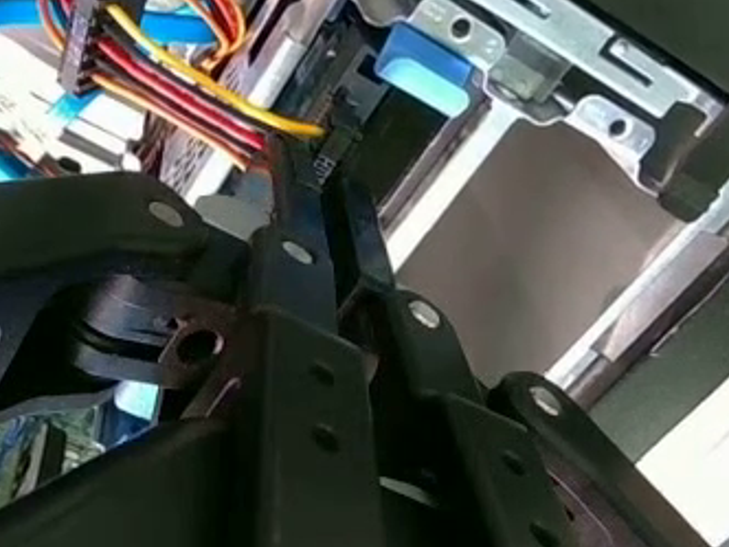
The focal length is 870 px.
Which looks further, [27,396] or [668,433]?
[668,433]

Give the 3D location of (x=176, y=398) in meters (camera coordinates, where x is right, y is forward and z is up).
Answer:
(-0.026, 0.120, -0.018)

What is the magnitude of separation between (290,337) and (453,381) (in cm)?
3.0

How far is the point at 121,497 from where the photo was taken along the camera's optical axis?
3.01 inches

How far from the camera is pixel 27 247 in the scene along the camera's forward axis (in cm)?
9.2

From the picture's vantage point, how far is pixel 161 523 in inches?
3.00

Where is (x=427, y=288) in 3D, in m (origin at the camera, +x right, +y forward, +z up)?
(0.020, 0.294, -0.005)

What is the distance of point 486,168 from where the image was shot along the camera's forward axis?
0.951ft

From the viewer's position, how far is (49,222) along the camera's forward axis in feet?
0.320

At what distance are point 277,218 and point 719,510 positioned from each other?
0.411 meters

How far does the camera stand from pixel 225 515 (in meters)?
0.080

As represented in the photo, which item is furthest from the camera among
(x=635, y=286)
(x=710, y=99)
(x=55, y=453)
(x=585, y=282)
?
(x=55, y=453)

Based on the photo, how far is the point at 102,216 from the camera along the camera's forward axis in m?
0.104

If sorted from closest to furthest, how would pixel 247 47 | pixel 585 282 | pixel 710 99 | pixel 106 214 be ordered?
pixel 106 214, pixel 710 99, pixel 247 47, pixel 585 282

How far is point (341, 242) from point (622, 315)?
0.206ft

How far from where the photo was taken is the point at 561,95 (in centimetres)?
16.1

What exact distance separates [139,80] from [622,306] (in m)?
0.101

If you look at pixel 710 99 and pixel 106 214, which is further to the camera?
pixel 710 99

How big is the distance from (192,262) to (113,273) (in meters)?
0.014

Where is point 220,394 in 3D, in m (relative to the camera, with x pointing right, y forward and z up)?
(-0.017, 0.099, -0.014)

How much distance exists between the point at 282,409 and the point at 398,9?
86 millimetres

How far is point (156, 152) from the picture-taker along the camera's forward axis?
239mm
